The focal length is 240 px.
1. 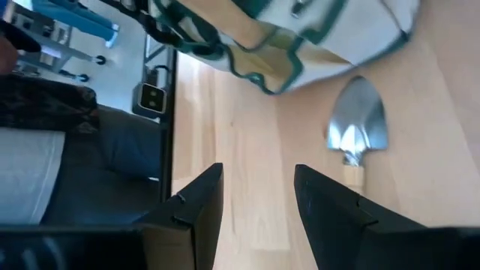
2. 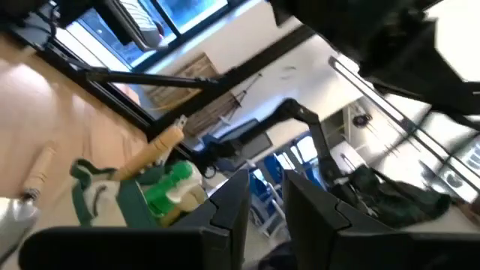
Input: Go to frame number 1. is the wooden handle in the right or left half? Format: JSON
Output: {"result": "right"}
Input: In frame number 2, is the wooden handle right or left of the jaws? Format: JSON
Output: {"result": "left"}
